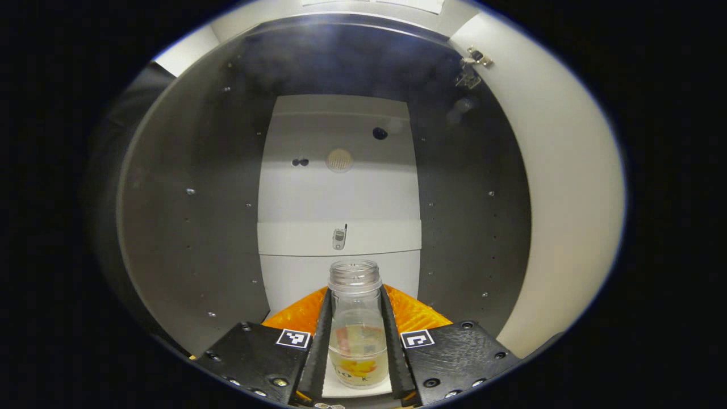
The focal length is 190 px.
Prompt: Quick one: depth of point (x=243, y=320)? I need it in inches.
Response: 7.1 in, roughly.

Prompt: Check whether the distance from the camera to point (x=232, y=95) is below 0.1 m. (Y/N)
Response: N

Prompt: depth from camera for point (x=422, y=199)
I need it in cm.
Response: I'd say 37.2 cm.

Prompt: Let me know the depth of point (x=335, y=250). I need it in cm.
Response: Somewhere near 34.4 cm.

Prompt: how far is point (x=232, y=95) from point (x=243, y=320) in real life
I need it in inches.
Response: Around 14.6 in.

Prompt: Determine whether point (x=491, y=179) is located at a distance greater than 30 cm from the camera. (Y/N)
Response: N

